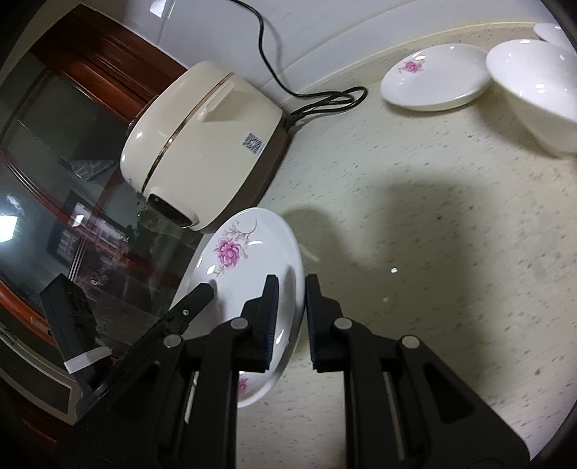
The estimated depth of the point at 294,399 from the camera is 12 cm.
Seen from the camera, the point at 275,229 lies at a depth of 16 cm.
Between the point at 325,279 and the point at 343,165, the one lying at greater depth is the point at 343,165.
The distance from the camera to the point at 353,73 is 28 cm.
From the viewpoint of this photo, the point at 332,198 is 21 cm away.
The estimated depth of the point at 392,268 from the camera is 13 cm.
